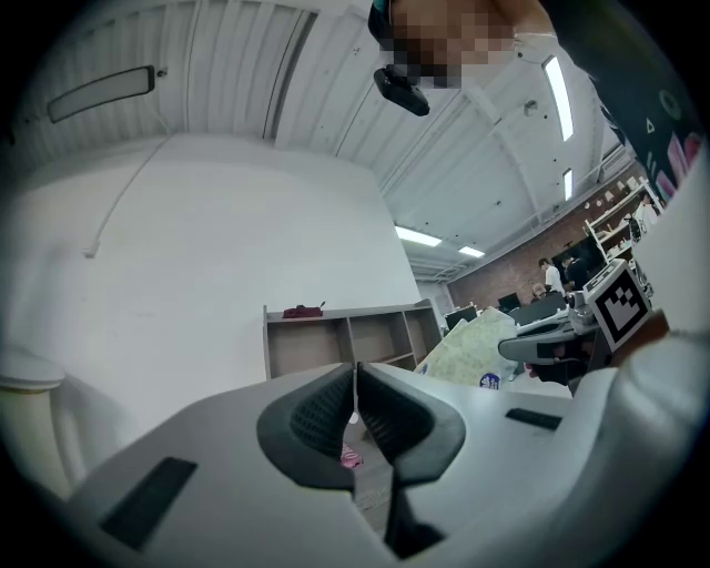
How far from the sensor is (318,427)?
0.066 meters

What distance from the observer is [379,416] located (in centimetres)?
7.8

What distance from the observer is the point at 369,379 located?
88 mm

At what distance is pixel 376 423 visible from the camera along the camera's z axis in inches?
3.18

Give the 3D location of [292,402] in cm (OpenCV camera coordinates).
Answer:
(-2.6, 4.9, 5.8)

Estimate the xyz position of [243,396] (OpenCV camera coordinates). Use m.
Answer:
(-0.048, 0.049, 0.056)

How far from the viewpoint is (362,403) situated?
0.310 feet

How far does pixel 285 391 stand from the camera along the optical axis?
6.5 centimetres

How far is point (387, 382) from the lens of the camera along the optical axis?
76 mm

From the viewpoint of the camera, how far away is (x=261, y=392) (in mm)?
62

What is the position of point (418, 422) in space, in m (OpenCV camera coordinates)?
(0.026, 0.058, 0.055)

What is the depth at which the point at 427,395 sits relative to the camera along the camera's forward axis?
0.061 m
